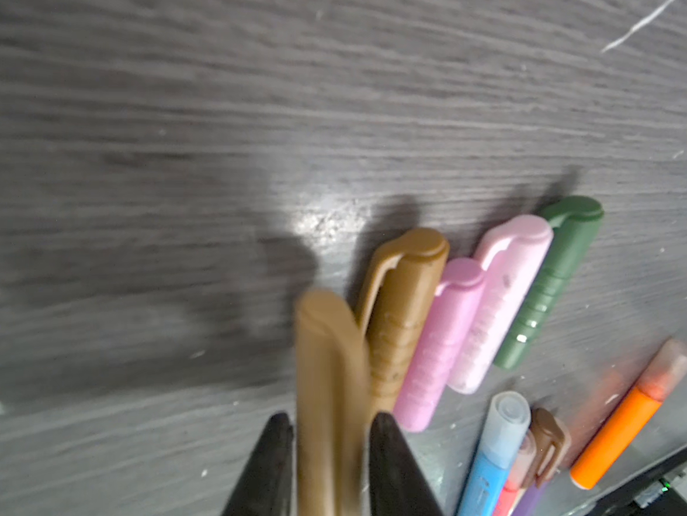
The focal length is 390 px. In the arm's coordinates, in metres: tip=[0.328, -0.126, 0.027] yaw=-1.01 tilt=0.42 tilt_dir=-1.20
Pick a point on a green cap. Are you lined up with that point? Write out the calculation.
Green cap: pixel (573, 215)
Going straight down, the gripper lands at: (325, 442)
Offset right in the picture ≈ 0.078 m
Offset up in the picture ≈ 0.036 m
Picture right, in the arm's axes = (cos(yaw), sin(yaw)) = (cos(-1.01), sin(-1.01)) = (0.532, -0.847)
Picture up, in the arm's axes = (-sin(yaw), cos(yaw)) = (0.847, 0.532)
Move = offset right × picture right + offset up × picture up = 0.078 × (0.532, -0.847) + 0.036 × (0.847, 0.532) = (0.072, -0.047) m
Goal = tip + move = (0.328, -0.126) + (0.072, -0.047) = (0.400, -0.173) m
Length of the move = √(0.072² + (-0.047)²) = 0.086 m
Lined up (within 0.02 m)? 0.086 ≥ 0.02, so no
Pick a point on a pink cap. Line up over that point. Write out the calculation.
Pink cap: pixel (464, 278)
Going straight down, the gripper lands at: (325, 442)
Offset right in the picture ≈ 0.042 m
Offset up in the picture ≈ 0.027 m
Picture right, in the arm's axes = (cos(yaw), sin(yaw)) = (cos(-1.01), sin(-1.01)) = (0.532, -0.847)
Picture up, in the arm's axes = (-sin(yaw), cos(yaw)) = (0.847, 0.532)
Move = offset right × picture right + offset up × picture up = 0.042 × (0.532, -0.847) + 0.027 × (0.847, 0.532) = (0.045, -0.021) m
Goal = tip + move = (0.328, -0.126) + (0.045, -0.021) = (0.373, -0.147) m
Length of the move = √(0.045² + (-0.021)²) = 0.050 m
Lined up to begin with (within 0.02 m)? 0.050 ≥ 0.02, so no
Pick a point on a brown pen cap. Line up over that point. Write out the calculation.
Brown pen cap: pixel (405, 266)
Going straight down, the gripper lands at: (325, 442)
Offset right in the picture ≈ 0.023 m
Offset up in the picture ≈ 0.038 m
Picture right, in the arm's axes = (cos(yaw), sin(yaw)) = (cos(-1.01), sin(-1.01)) = (0.532, -0.847)
Picture up, in the arm's axes = (-sin(yaw), cos(yaw)) = (0.847, 0.532)
Move = offset right × picture right + offset up × picture up = 0.023 × (0.532, -0.847) + 0.038 × (0.847, 0.532) = (0.044, 0.001) m
Goal = tip + move = (0.328, -0.126) + (0.044, 0.001) = (0.372, -0.125) m
Length of the move = √(0.044² + 0.001²) = 0.044 m
Lined up to begin with (within 0.02 m)? 0.044 ≥ 0.02, so no
